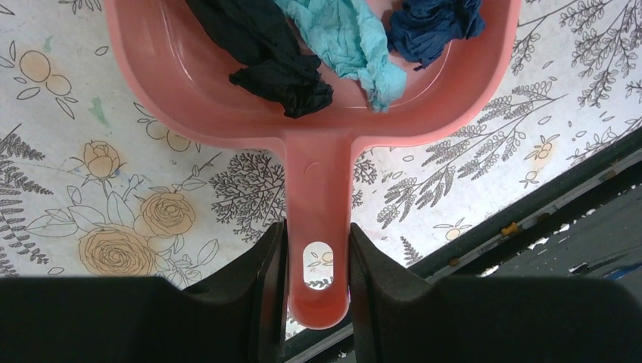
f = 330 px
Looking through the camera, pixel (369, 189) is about 17.1 centimeters away.
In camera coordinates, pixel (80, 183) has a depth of 15.7 centimeters.
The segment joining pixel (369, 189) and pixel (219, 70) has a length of 9.2 centimeters.
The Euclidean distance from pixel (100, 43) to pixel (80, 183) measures 6.8 centimeters.
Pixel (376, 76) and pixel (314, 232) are 6.5 centimeters apart.
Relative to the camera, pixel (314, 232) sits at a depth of 12.8 centimeters.
